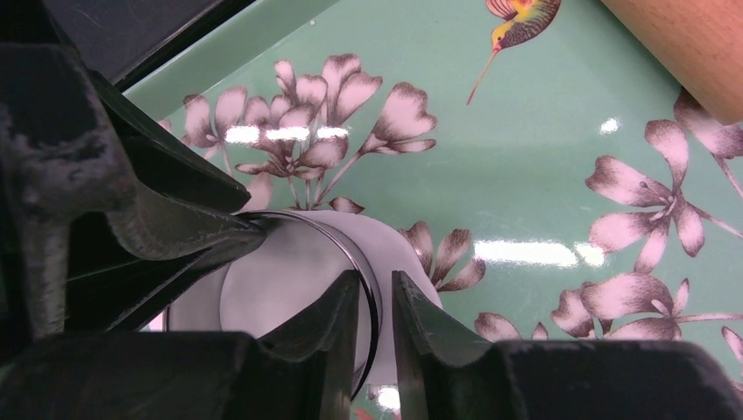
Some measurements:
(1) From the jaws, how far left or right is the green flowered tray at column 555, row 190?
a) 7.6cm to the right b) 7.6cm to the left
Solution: a
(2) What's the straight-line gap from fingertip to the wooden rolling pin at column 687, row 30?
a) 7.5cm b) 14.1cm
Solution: b
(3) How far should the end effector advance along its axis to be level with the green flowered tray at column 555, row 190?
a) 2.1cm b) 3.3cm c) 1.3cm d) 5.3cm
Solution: b
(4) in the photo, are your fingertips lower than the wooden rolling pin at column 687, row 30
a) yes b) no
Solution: a
